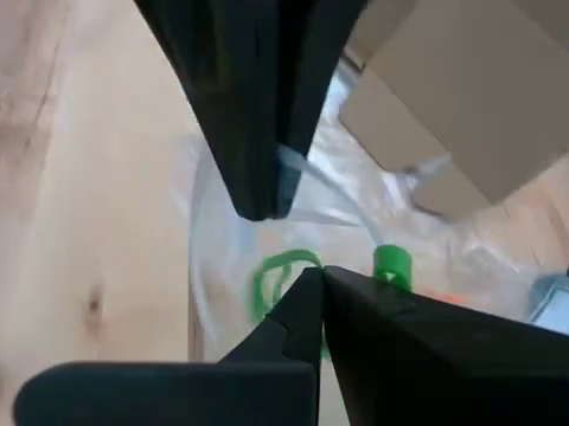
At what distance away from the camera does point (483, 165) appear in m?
0.287

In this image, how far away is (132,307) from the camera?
0.213 m

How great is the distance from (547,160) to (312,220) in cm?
16.9

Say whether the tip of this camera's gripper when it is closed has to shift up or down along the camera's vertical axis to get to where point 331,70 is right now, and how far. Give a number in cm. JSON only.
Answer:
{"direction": "up", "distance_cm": 5.6}

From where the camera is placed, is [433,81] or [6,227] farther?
[433,81]

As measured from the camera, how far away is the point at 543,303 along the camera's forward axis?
247mm

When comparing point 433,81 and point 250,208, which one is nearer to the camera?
point 250,208

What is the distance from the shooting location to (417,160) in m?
0.303

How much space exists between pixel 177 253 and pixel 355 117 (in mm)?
180

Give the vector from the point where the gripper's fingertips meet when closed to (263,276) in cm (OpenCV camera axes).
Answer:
(-2.3, 2.0, 12.7)

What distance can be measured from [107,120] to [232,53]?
21.8 centimetres

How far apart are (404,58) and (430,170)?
9.1 cm

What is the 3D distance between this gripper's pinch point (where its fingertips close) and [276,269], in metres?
0.137

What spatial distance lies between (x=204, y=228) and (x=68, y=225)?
80mm

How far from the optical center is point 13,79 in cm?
26.7

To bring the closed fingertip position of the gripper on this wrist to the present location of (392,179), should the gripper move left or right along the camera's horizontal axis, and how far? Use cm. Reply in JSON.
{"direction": "right", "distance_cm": 7.5}

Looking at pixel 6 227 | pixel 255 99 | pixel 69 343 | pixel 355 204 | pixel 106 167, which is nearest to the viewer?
pixel 255 99

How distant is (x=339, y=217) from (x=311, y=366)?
0.242 m

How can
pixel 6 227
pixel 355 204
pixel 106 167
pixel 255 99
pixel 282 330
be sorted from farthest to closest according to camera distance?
pixel 355 204 → pixel 106 167 → pixel 6 227 → pixel 255 99 → pixel 282 330

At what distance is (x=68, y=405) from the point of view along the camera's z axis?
3.6 cm

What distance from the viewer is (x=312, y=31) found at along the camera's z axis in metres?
0.091

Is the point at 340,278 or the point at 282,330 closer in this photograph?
the point at 282,330

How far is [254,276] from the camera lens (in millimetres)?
238

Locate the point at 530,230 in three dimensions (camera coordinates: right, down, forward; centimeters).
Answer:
(20.1, 1.4, 31.1)

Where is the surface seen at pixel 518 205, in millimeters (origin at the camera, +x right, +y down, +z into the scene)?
(198, -7, 322)

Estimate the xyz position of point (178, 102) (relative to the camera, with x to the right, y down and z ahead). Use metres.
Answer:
(-0.081, -0.084, 0.291)

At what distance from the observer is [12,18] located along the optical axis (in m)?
0.294
